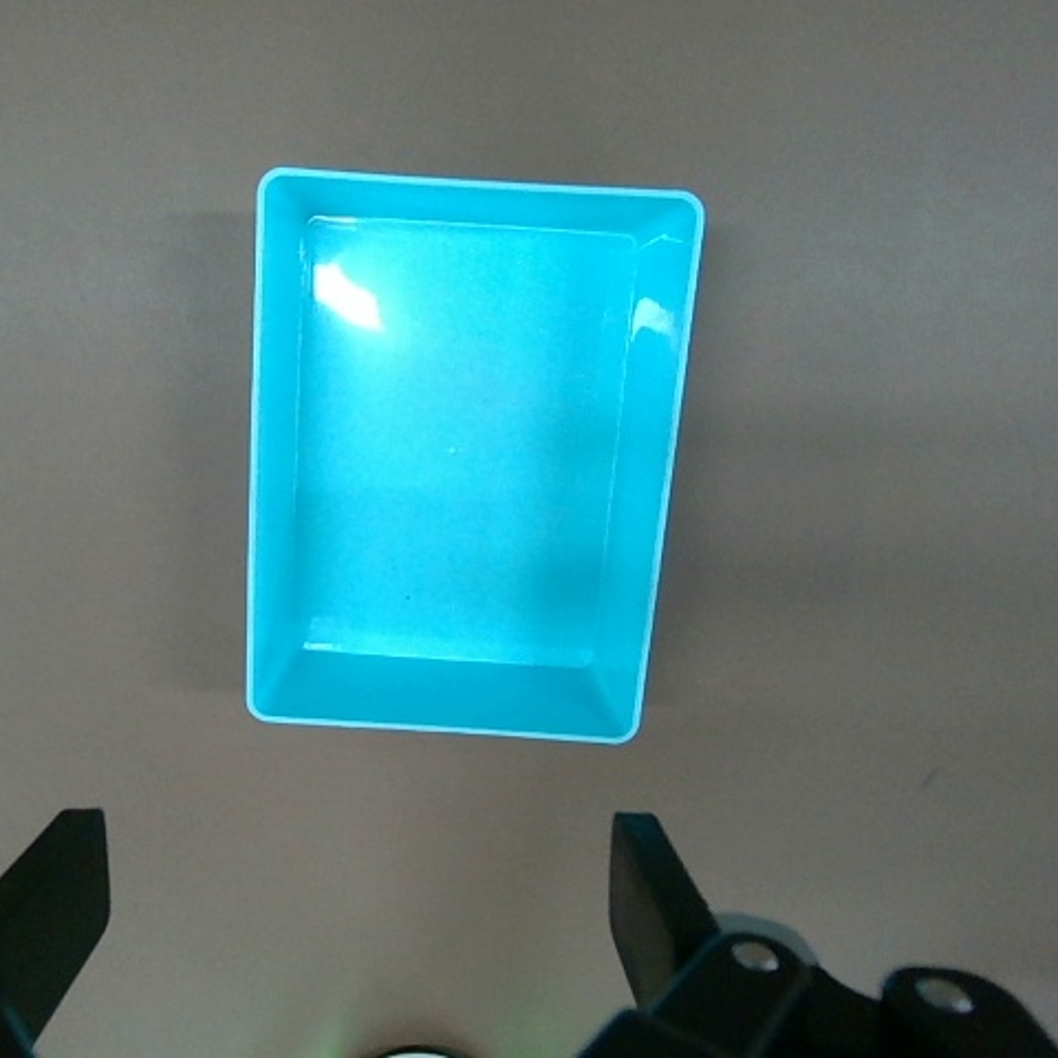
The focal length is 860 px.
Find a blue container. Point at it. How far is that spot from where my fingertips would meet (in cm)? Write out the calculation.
Where the fingertips would meet: pixel (358, 861), depth ≈ 16.4 cm
Blue container: pixel (472, 342), depth ≈ 57.3 cm
Forward = object depth − fingertip depth = 57.3 − 16.4 = 40.9 cm
Right of the fingertips ≈ 5.1 cm
Down from the fingertips ≈ -19.3 cm
Distance = √(forward² + right² + down²) = √(40.9² + 5.1² + (-19.3)²) = 45.5 cm
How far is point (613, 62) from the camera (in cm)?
53.6
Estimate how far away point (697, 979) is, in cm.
10.4
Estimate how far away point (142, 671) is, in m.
0.626
